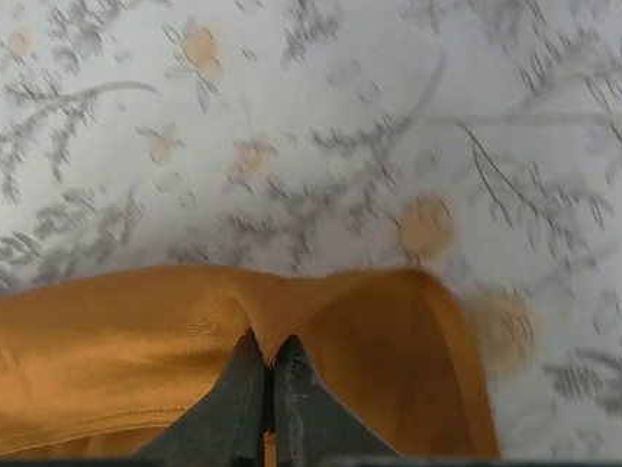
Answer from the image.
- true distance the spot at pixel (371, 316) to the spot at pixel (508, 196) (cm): 5.6
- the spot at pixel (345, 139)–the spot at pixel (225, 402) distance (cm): 13.3
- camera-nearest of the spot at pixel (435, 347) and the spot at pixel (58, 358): spot at pixel (435, 347)
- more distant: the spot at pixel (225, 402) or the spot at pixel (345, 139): spot at pixel (345, 139)
